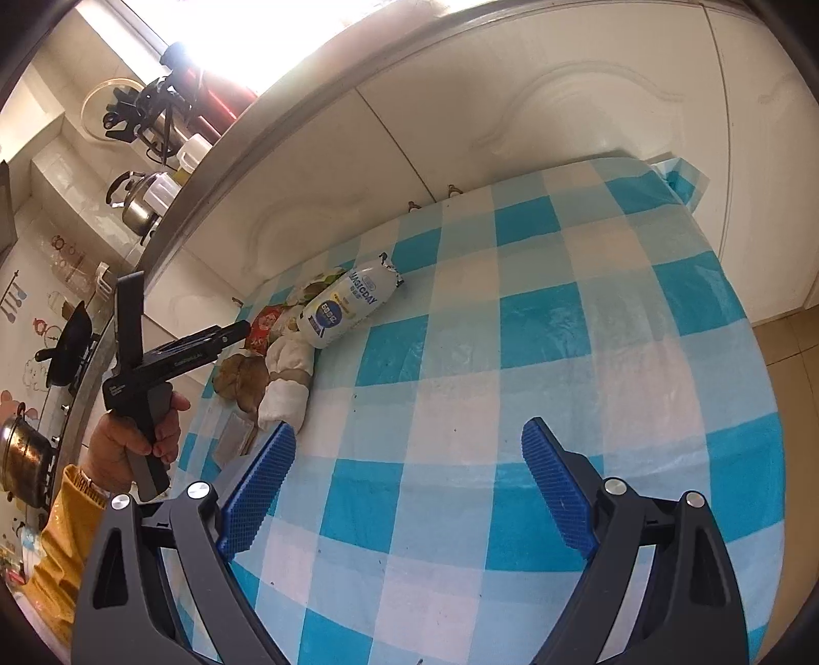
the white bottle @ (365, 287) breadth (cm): 3.8
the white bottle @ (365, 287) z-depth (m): 0.247
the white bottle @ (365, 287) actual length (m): 0.096
